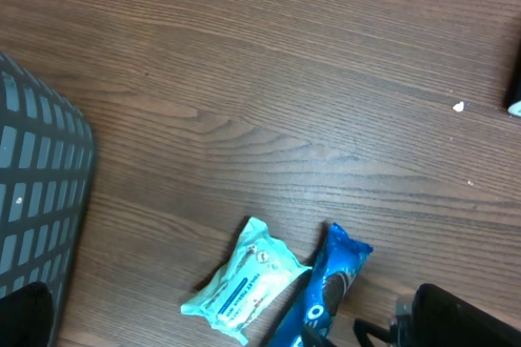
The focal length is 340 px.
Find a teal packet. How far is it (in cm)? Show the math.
Position in the image: (262, 268)
Edges: (214, 327), (281, 241)
Size in the image = √((281 - 214)² + (327 - 241)²) = 109 px
Physical size ≈ 11.5 cm
Distance = focal length · physical size / size in the image = 340 · 11.5 / 109 = 35.9 cm
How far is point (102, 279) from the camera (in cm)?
39.8
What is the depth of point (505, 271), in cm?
38.0
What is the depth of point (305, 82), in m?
0.386
